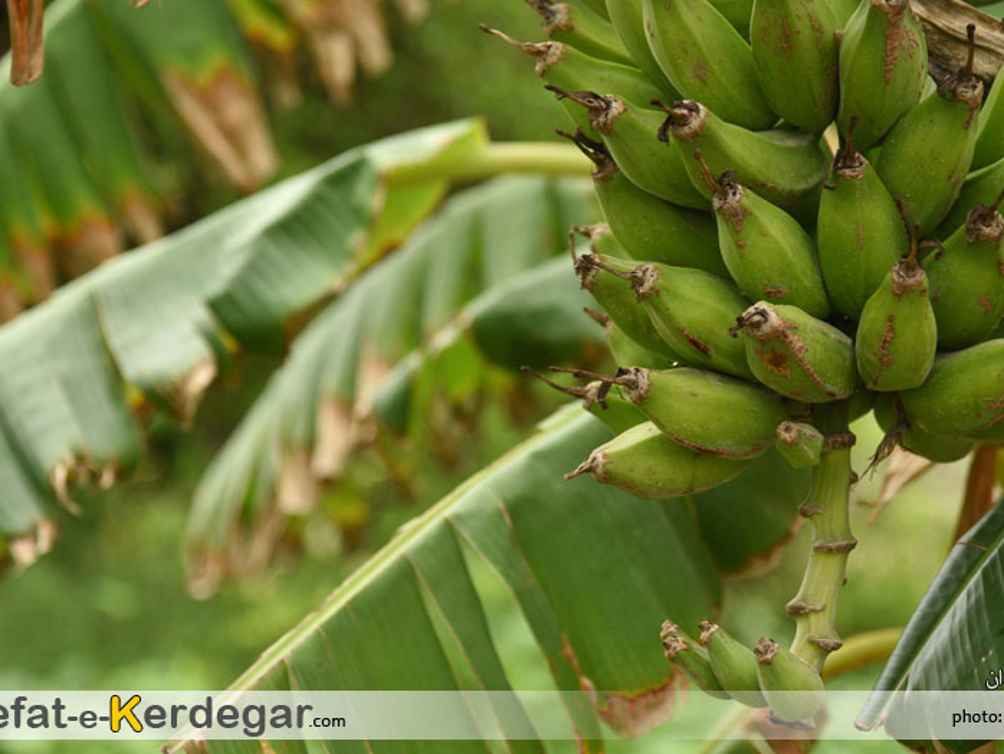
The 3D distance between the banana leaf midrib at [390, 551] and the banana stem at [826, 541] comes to 0.41 meters.
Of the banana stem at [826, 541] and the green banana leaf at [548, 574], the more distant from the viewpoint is the green banana leaf.
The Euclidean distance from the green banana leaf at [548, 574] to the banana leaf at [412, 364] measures 0.55 meters.
